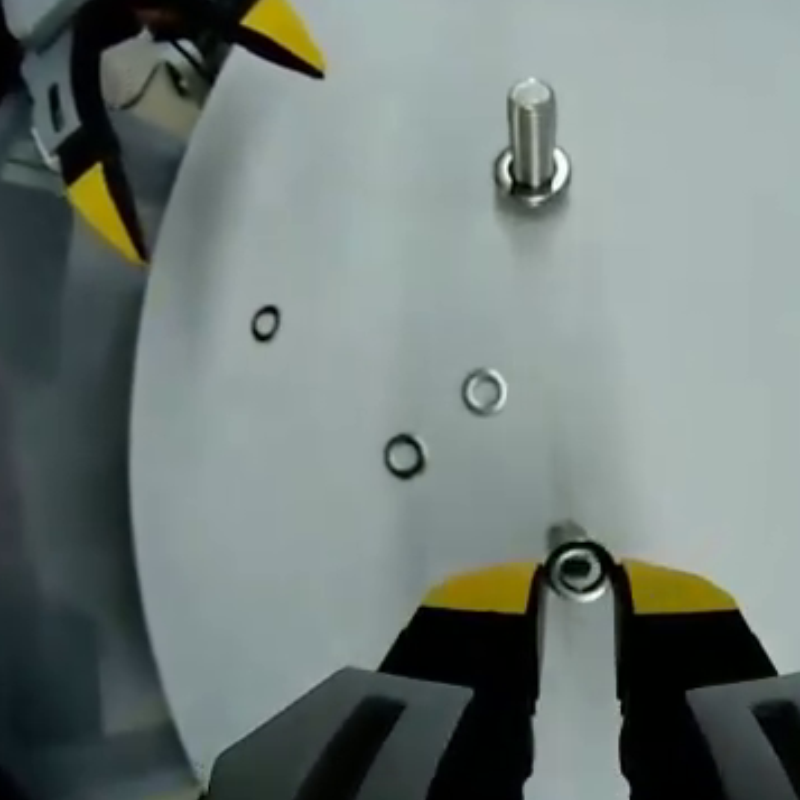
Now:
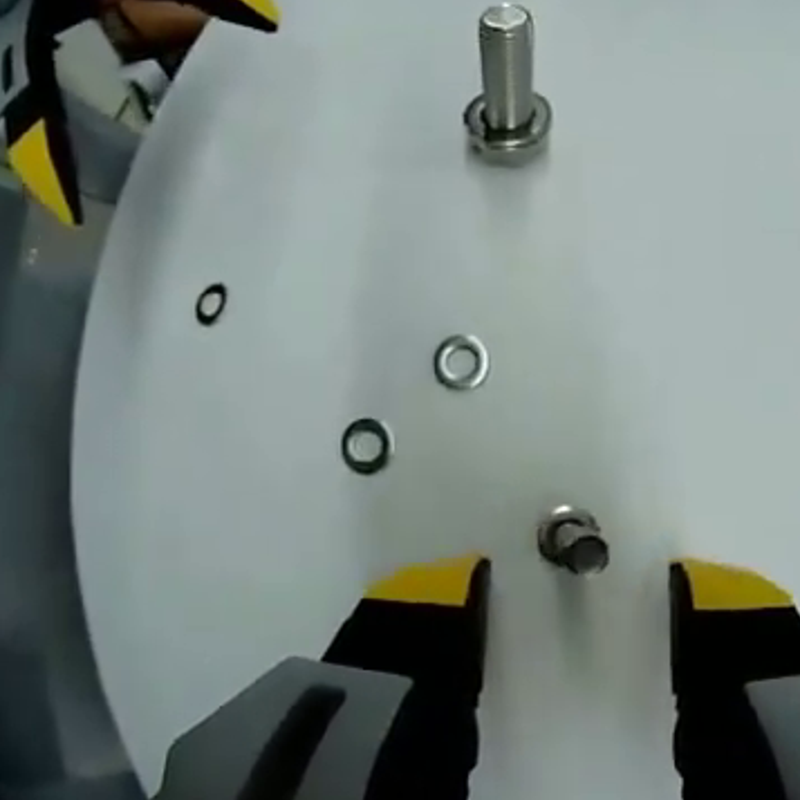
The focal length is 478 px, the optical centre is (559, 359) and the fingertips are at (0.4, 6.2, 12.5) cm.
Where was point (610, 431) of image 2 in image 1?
[612, 457]
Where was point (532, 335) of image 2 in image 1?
[548, 370]
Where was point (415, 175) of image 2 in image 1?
[447, 218]
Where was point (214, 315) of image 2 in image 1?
[268, 334]
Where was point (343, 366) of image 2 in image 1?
[384, 388]
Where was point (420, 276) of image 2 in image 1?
[451, 313]
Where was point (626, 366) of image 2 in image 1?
[627, 402]
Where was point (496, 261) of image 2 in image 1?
[518, 302]
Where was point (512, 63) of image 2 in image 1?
[536, 135]
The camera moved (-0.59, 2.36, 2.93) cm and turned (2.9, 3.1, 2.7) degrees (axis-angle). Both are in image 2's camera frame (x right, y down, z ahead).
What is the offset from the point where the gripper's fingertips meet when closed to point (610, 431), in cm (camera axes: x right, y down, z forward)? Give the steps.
Same point in image 1: (612, 457)
Lens distortion: small
With the camera's turn undone = (612, 457) rotated by (-2.9, -3.1, -2.7) degrees = (592, 480)
Shift in y = 480 - 431 = 49 px
Pixels from centre = 480 - 359 = 121 px
Depth = (focal length × move down - pixels from centre × move ahead) / shift = (478 × 2.36 - 121 × 2.93) / 49 = (1128.08 - 354.53) / 49 = 773.55 / 49 = 15.8 cm
Right of the camera = (x - centre x) × depth / focal length = (610 - 559) × 15.8 / 478 = 1.7 cm
Down from the camera = (y - centre y) × depth / focal length = (431 - 359) × 15.8 / 478 = 2.4 cm
From the fingertips = (right, down, depth) - fingertips = (1.7, 2.4, 15.8) - (0.4, 6.2, 12.5) = (1.3, -3.8, 3.3) cm
Between the fingers? no
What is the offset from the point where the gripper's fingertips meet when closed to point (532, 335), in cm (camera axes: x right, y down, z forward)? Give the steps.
Same point in image 1: (548, 370)
Lens distortion: small
With the camera's turn undone = (548, 370) rotated by (-2.9, -3.1, -2.7) degrees = (523, 395)
Shift in y = 395 - 335 = 60 px
Pixels from centre = 395 - 359 = 36 px
Depth = (focal length × move down - pixels from centre × move ahead) / shift = (478 × 2.36 - 36 × 2.93) / 60 = (1128.08 - 105.48) / 60 = 1022.6 / 60 = 17.0 cm
Right of the camera = (x - centre x) × depth / focal length = (532 - 559) × 17.0 / 478 = -1.0 cm
Down from the camera = (y - centre y) × depth / focal length = (335 - 359) × 17.0 / 478 = -0.9 cm
From the fingertips = (right, down, depth) - fingertips = (-1.0, -0.9, 17.0) - (0.4, 6.2, 12.5) = (-1.4, -7.1, 4.5) cm
Between the fingers? no
